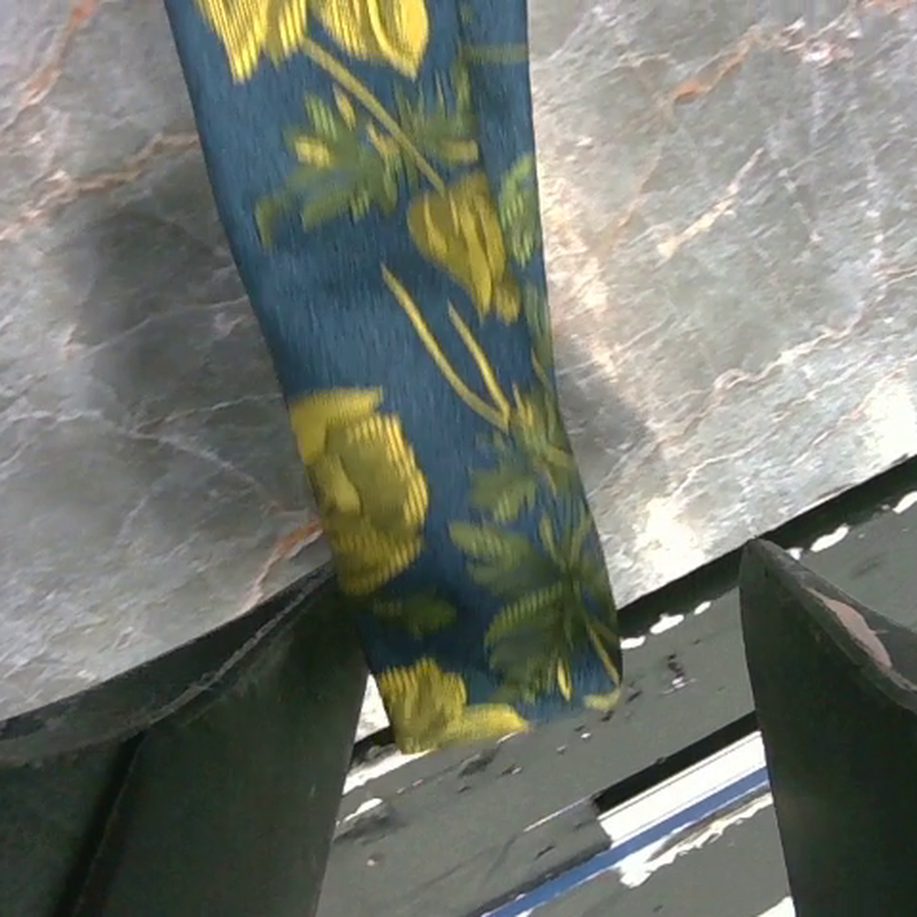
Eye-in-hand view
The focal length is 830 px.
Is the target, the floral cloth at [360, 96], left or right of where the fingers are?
Left.

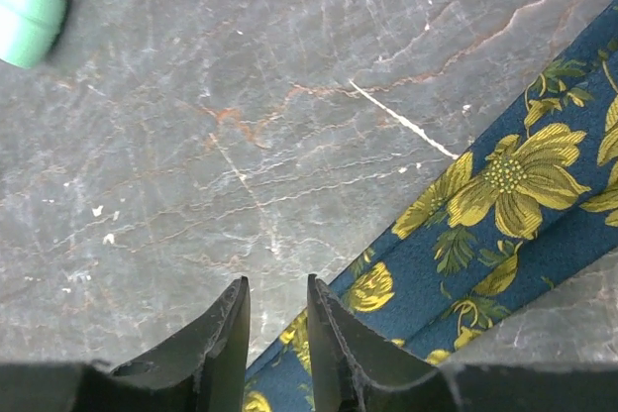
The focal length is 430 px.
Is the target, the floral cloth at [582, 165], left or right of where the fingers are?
Right.

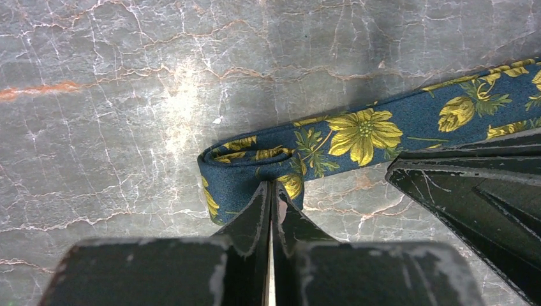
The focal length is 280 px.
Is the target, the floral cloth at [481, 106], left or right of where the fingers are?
Right.

